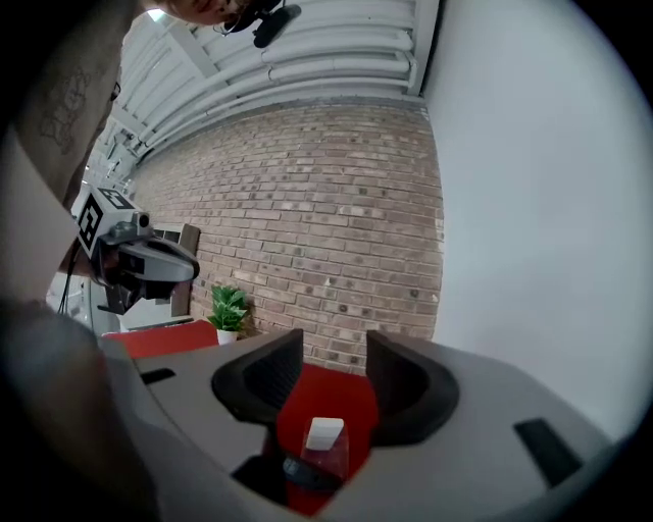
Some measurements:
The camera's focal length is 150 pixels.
More than 300 millimetres between the camera and the surface at (375, 325)?
[1] Yes
[2] No
[1] Yes

Report the depth value at the surface at (395, 284).
[1] 662 millimetres
[2] 1716 millimetres
[3] 1065 millimetres
[1] 662 millimetres

please estimate depth for the surface at (306, 149)
[1] 522 millimetres
[2] 2089 millimetres
[3] 829 millimetres
[4] 1316 millimetres
[3] 829 millimetres

